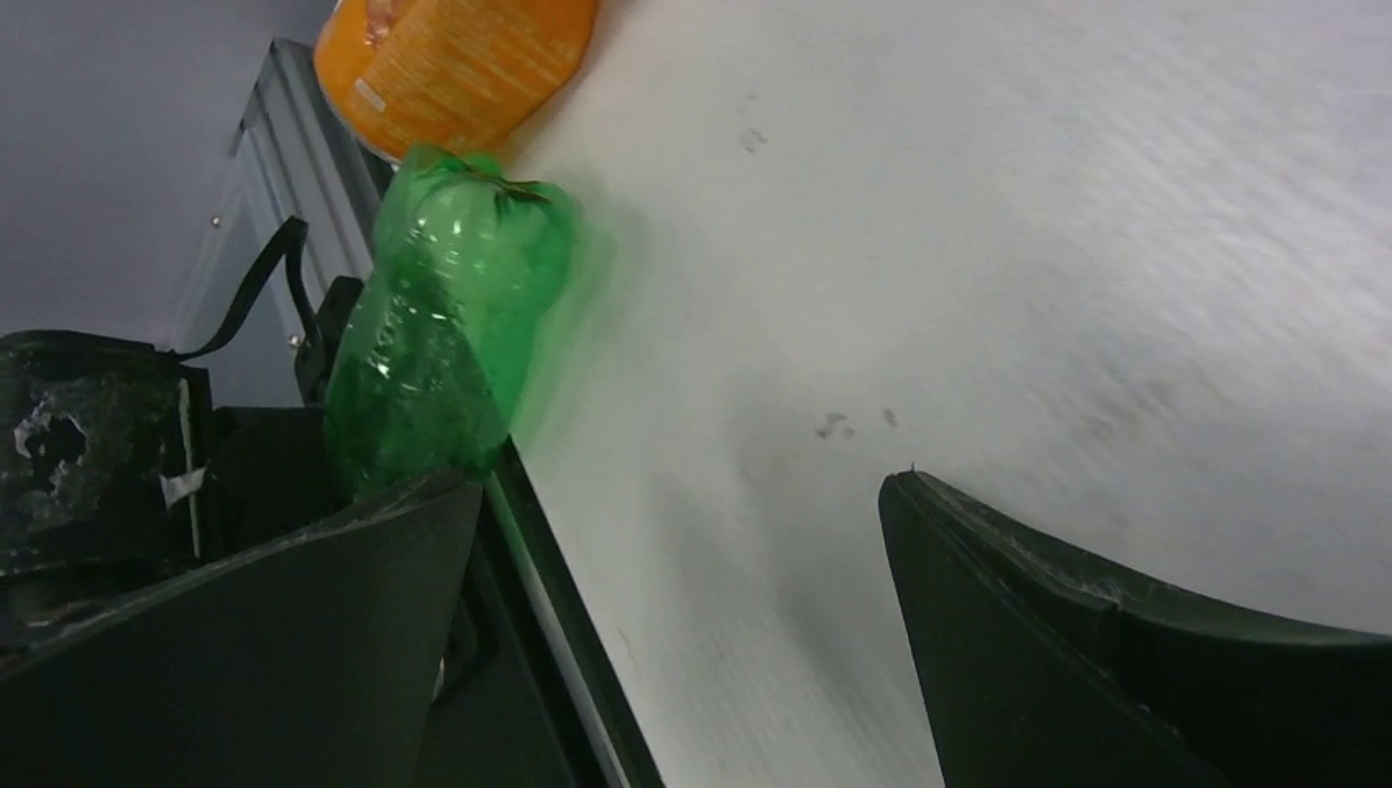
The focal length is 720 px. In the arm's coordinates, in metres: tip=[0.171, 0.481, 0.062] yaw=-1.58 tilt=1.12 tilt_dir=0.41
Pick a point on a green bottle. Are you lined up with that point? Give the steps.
Green bottle: pixel (434, 329)
Going straight down, the gripper lands at: (796, 476)
Offset right in the picture ~ -0.107 m
Offset up in the picture ~ 0.046 m
Picture right, in the arm's axes = (cos(yaw), sin(yaw)) = (cos(-1.58), sin(-1.58)) = (-0.009, -1.000)
Picture up, in the arm's axes = (-sin(yaw), cos(yaw)) = (1.000, -0.009)
Move = offset right * picture right + offset up * picture up = -0.107 * (-0.009, -1.000) + 0.046 * (1.000, -0.009) = (0.047, 0.107) m
New position = tip + move = (0.171, 0.481) + (0.047, 0.107) = (0.218, 0.588) m
Distance to move = sqrt(0.047**2 + 0.107**2) = 0.117 m
Lined up (within 0.02 m)? 0.117 >= 0.02, so no
